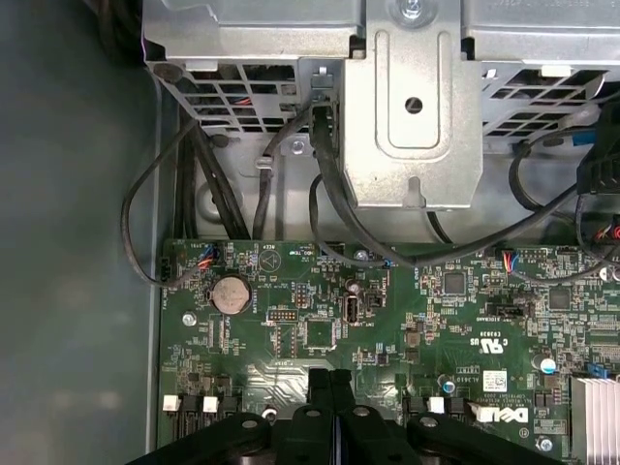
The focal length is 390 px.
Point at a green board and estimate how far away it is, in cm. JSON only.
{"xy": [320, 328], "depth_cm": 21.1}
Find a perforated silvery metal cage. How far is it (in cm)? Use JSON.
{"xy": [411, 107], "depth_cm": 13.4}
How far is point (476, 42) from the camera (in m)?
0.137
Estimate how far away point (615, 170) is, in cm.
15.0
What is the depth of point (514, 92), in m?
0.162
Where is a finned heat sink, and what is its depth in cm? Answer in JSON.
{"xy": [594, 414], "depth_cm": 19.7}
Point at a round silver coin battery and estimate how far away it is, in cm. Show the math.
Location: (231, 294)
Edges: (229, 275), (233, 314)
Apparent size = sqrt((233 - 229)^2 + (314 - 275)^2) = 39 px
Real size ≈ 2.1 cm
Depth = focal length * real size / apparent size = 390 * 2.1 / 39 = 21.0 cm
